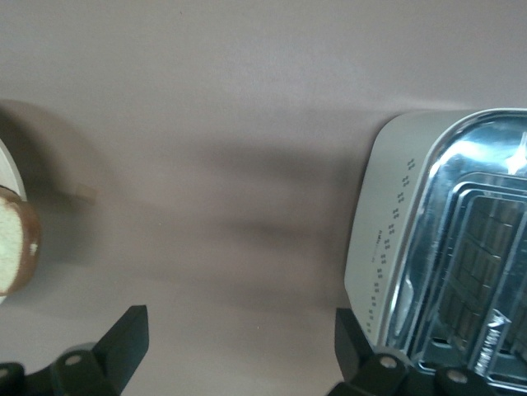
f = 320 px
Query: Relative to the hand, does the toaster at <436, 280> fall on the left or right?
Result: right
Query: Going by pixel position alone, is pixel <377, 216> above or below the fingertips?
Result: Above.
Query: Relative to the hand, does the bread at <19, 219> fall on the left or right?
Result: left
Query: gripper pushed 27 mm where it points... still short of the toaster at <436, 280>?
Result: Yep.
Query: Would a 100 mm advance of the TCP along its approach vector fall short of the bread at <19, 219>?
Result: Yep.
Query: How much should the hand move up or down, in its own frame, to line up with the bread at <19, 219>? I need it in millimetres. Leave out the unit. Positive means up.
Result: 20
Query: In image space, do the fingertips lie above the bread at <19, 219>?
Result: Nope.
